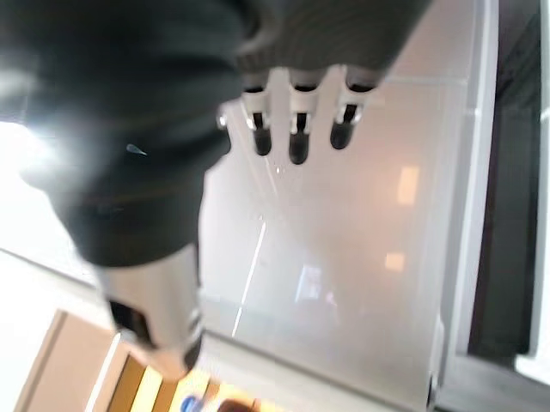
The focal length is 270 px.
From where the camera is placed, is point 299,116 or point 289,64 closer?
point 289,64

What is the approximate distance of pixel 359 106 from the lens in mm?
146

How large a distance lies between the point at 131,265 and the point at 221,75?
0.048 m

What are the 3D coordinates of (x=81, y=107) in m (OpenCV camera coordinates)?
(-0.029, -0.018, 0.044)

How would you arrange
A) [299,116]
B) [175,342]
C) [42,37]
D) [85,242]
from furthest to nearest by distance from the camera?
[299,116], [175,342], [85,242], [42,37]

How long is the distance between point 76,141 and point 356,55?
0.242 ft

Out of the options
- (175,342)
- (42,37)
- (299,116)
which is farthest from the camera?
(299,116)

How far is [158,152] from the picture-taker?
54mm

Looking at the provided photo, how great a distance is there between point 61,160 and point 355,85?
11.7cm

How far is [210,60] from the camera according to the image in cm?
5.1

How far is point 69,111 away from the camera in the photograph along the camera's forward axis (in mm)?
44

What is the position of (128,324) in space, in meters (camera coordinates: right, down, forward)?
(-0.037, 0.029, 0.076)

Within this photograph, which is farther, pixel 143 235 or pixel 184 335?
pixel 184 335

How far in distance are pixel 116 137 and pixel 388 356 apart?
0.316m

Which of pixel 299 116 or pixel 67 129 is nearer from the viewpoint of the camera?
pixel 67 129

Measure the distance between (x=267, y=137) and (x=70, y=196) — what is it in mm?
148

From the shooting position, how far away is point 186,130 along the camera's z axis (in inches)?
2.18

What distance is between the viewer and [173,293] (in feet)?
0.250

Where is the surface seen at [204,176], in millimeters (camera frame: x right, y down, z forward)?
(-14, -10, 65)

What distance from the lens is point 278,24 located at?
60 mm

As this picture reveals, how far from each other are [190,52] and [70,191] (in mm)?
35

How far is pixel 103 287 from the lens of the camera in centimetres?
7.0

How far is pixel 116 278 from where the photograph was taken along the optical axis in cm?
6.8
